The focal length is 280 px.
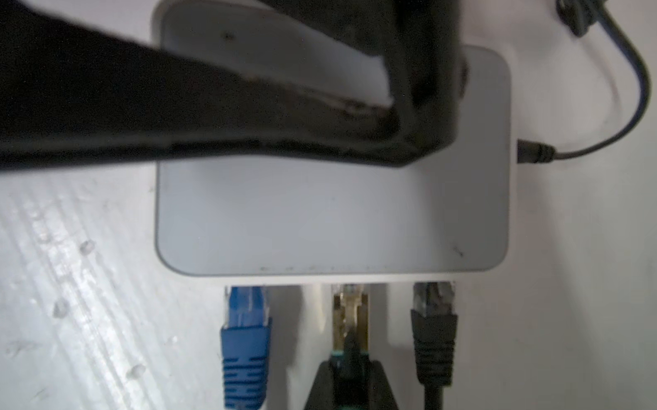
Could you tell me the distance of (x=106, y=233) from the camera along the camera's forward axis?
8.9 cm

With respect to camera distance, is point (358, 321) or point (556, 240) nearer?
point (358, 321)

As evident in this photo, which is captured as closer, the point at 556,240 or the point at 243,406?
the point at 243,406

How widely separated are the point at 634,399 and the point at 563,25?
0.517 feet

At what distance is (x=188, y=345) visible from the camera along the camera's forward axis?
0.296 feet

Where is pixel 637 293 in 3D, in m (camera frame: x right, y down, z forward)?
(0.140, 0.037, 0.114)

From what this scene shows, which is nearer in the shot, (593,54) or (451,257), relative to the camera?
(451,257)

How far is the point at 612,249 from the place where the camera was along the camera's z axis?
0.113 metres

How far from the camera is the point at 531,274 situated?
10.7 centimetres

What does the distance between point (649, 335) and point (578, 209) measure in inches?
2.64

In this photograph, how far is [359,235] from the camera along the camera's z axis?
0.250 ft

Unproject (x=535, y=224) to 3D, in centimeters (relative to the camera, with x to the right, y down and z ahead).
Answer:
(8.5, 0.8, 10.8)

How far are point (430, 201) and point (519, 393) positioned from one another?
90 millimetres

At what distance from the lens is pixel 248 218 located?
73 millimetres

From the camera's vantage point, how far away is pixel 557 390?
107mm

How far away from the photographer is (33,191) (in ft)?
0.285

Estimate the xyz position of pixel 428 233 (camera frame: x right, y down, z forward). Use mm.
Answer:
(29, 8, 79)

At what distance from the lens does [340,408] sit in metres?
0.083

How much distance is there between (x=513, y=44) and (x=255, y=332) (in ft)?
0.450

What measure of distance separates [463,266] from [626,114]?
0.374ft

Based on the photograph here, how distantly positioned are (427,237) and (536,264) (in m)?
0.065
